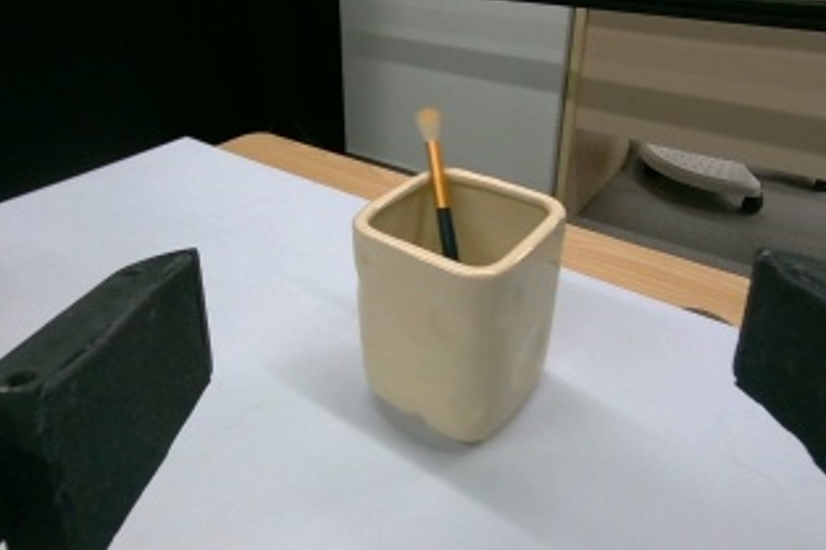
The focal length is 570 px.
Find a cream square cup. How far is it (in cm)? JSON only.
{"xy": [453, 314], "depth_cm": 23.3}
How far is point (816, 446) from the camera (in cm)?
7.1
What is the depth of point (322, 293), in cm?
39.1
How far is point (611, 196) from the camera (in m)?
1.821
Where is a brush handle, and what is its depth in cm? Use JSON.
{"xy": [448, 240], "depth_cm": 28.5}
